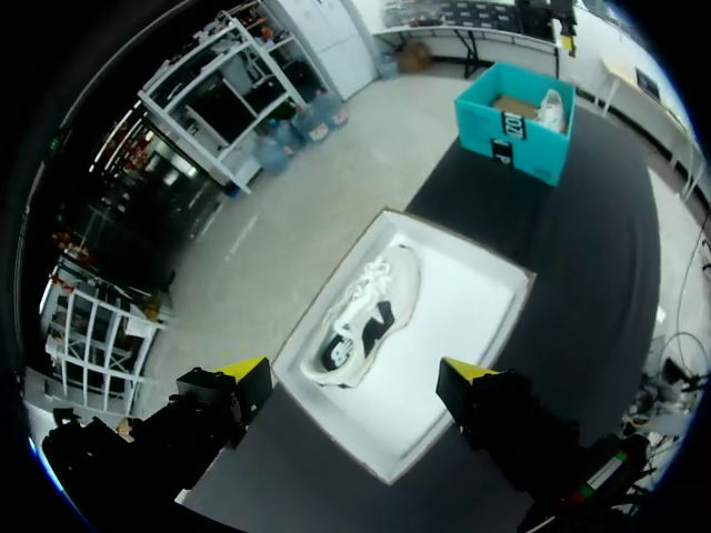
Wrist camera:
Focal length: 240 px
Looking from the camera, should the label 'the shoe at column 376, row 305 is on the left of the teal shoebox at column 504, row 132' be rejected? no
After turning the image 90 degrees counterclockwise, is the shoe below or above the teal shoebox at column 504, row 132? below
